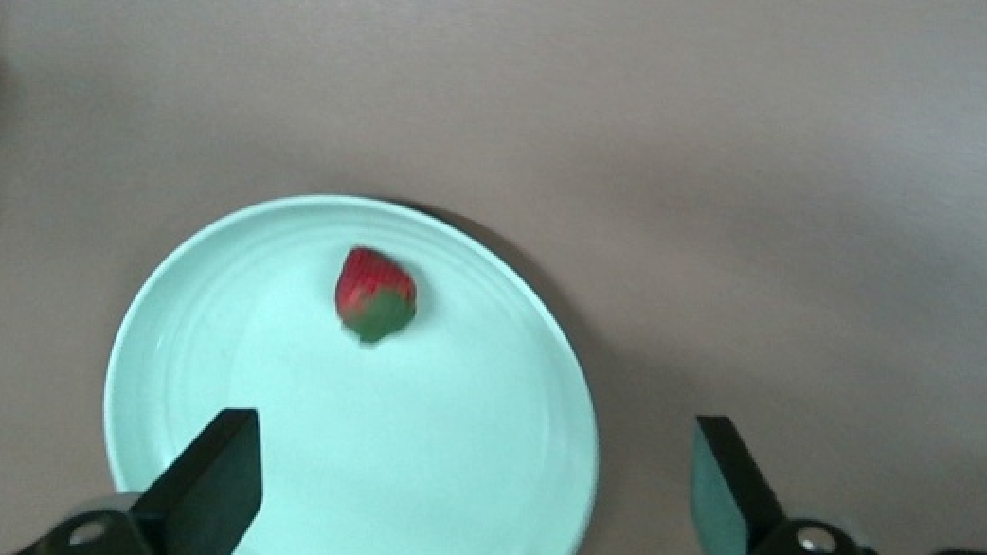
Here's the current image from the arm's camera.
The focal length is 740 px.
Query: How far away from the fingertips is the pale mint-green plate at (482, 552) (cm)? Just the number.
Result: 17.2
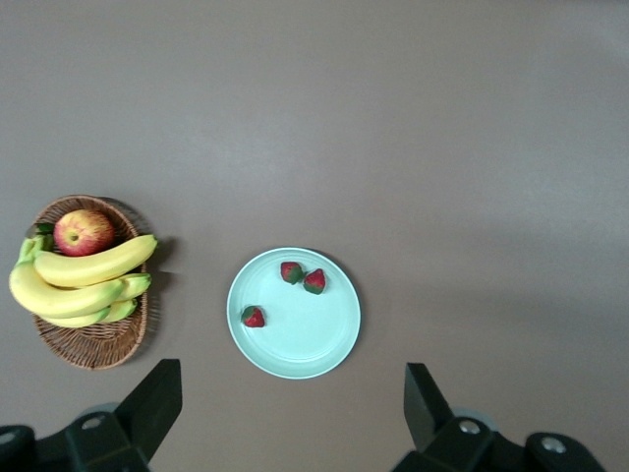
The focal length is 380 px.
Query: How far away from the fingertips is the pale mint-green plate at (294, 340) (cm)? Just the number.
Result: 42.7
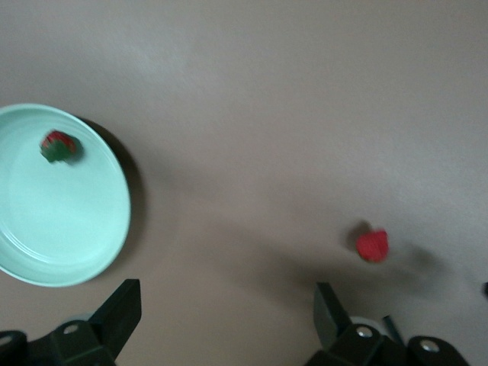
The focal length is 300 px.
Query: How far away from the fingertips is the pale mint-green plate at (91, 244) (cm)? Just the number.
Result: 24.1
